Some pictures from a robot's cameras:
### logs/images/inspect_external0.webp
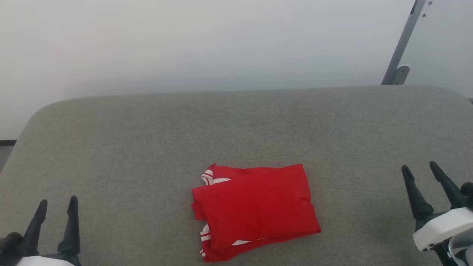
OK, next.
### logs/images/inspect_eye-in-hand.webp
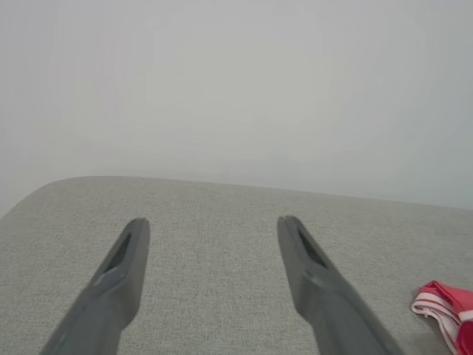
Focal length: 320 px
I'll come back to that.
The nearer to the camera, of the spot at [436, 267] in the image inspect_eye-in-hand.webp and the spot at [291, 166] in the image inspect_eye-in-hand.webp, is the spot at [436, 267] in the image inspect_eye-in-hand.webp.
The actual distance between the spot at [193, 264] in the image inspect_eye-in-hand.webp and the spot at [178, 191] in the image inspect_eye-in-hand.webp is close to 6.6 in.
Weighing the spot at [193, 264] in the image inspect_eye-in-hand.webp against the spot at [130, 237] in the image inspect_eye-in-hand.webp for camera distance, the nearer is the spot at [130, 237] in the image inspect_eye-in-hand.webp.
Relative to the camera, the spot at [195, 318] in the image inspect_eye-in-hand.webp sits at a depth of 10.3 in.
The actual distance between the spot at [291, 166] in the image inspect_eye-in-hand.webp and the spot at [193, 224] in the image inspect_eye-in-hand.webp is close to 13.3 in.
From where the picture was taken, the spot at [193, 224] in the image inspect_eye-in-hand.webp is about 15.2 in away.
